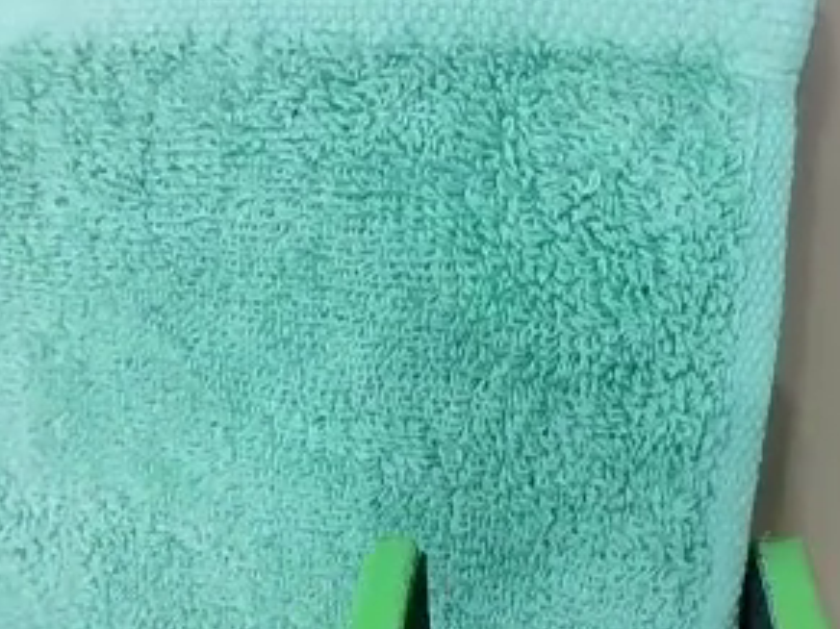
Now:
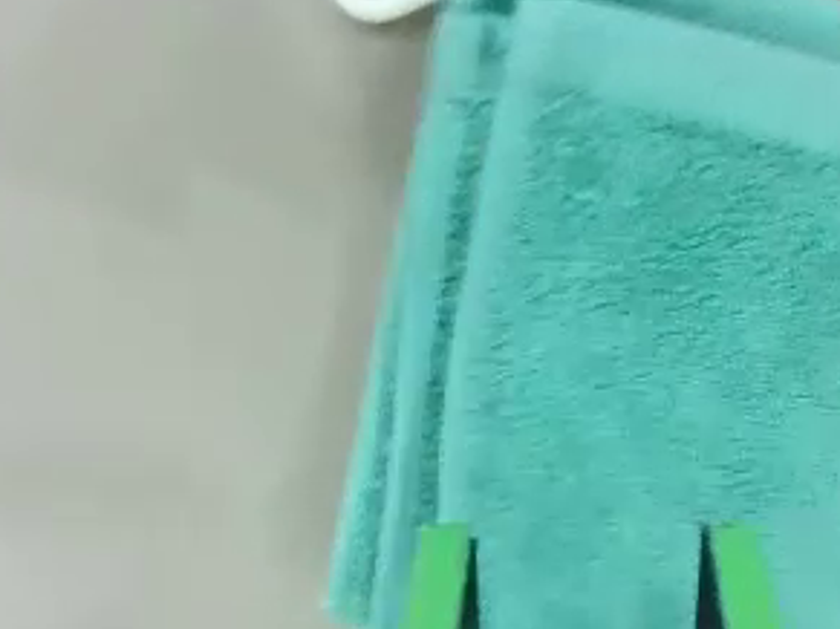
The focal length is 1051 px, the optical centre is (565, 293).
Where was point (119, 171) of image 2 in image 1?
out of view
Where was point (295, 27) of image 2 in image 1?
out of view
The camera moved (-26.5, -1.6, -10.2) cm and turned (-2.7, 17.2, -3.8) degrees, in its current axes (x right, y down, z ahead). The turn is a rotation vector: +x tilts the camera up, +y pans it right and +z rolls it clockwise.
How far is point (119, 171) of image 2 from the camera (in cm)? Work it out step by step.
Match in image 1: out of view, so can't triangulate
Depth by eye ≈ 22.3 cm
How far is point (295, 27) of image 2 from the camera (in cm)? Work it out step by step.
Match in image 1: out of view, so can't triangulate
Depth by eye ≈ 21.8 cm
